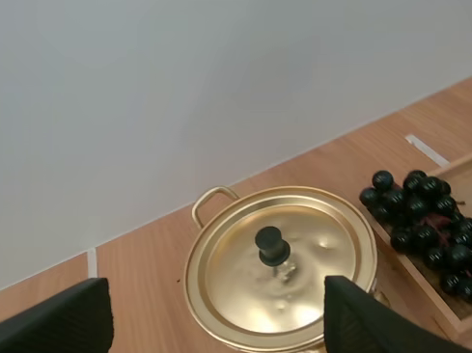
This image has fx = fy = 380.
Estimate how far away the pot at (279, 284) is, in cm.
31.7
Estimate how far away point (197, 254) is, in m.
0.34
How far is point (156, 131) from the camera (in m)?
0.43
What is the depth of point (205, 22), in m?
0.38
